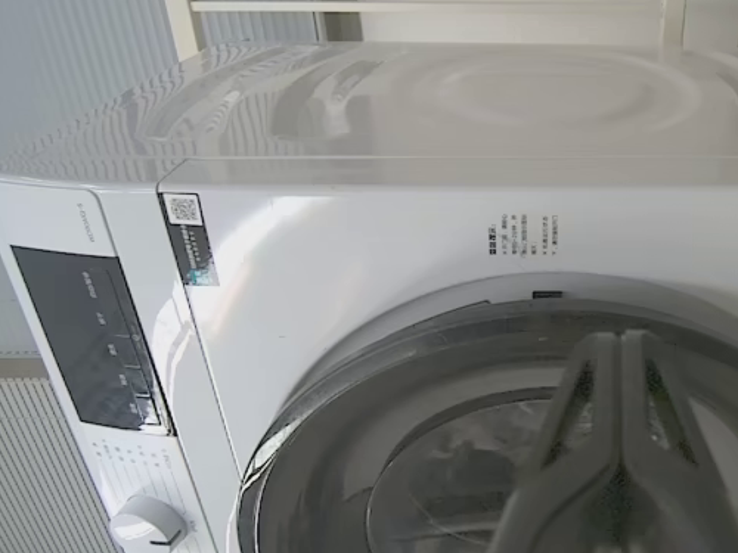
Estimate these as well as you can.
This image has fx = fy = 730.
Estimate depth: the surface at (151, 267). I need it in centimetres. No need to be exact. That's 49cm.
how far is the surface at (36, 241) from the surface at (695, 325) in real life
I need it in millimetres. About 387mm apart.
